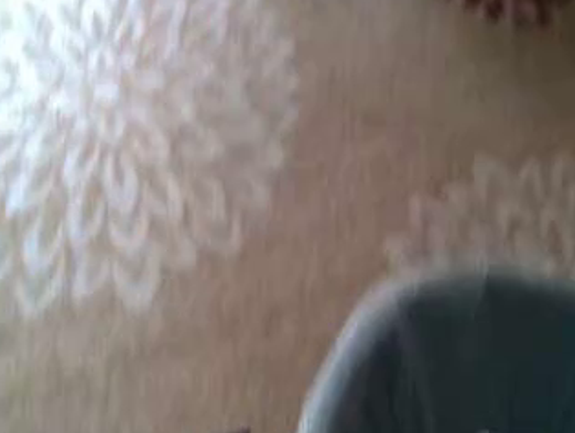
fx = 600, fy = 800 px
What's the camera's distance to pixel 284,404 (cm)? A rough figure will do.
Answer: Around 52 centimeters.
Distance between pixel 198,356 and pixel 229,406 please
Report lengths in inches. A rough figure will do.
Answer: Around 2 inches.
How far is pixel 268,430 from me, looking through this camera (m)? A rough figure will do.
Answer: Close to 0.51 meters.
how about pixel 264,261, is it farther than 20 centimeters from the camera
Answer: yes
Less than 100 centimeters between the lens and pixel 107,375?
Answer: yes
